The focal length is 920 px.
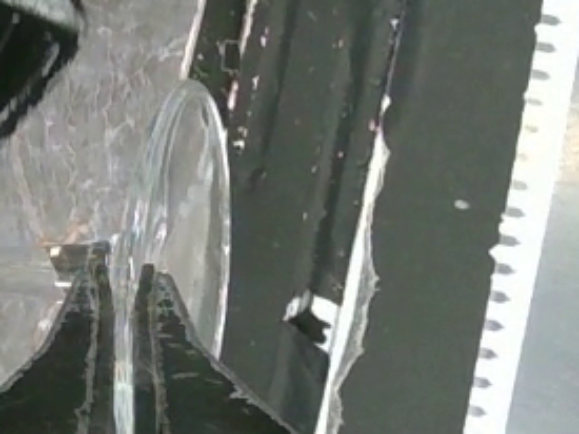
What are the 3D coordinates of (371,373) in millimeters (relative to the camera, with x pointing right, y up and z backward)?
(29, -60, -361)

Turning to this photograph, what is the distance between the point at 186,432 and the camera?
8.4cm

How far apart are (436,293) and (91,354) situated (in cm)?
27.0

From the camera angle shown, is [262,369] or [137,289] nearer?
[137,289]

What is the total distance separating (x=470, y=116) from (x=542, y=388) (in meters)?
0.11

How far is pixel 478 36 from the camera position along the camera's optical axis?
0.37m

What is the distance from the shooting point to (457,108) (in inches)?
14.39

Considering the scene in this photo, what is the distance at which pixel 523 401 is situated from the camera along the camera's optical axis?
0.36 m

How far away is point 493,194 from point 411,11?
78mm

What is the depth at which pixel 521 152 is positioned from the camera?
0.37m

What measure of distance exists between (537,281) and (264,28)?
14.3 cm

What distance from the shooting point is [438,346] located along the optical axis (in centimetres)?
36.2

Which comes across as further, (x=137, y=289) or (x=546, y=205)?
(x=546, y=205)

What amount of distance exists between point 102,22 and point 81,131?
0.151ft

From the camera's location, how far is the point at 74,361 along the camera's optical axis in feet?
0.34

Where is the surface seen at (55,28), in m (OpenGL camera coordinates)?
(-0.029, 0.024, -0.111)

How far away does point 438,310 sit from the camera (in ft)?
1.19

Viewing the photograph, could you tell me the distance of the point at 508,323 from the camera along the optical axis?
36.5 centimetres

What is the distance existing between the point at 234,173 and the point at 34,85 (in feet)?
0.80

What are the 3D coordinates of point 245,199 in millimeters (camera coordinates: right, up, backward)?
(-19, 7, -363)
